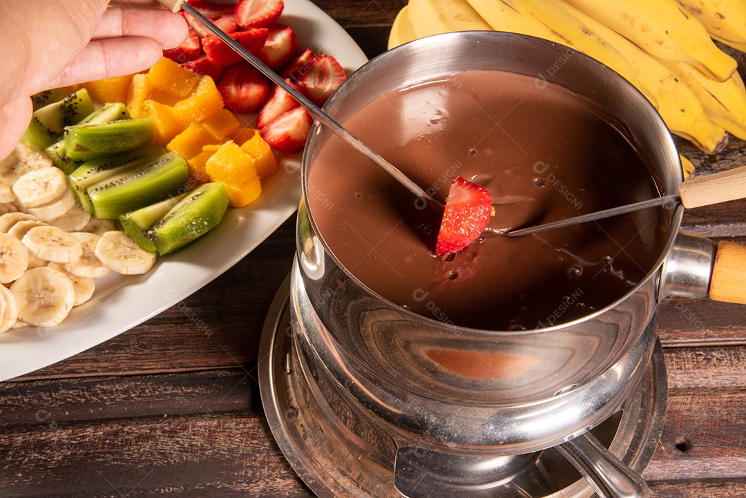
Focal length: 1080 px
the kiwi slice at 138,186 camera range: 567mm
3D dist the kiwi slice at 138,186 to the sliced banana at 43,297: 79mm
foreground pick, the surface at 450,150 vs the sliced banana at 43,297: The surface at 450,150
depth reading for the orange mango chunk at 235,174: 555mm
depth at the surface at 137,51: 513mm
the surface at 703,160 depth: 597mm
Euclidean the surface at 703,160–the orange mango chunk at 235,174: 256mm
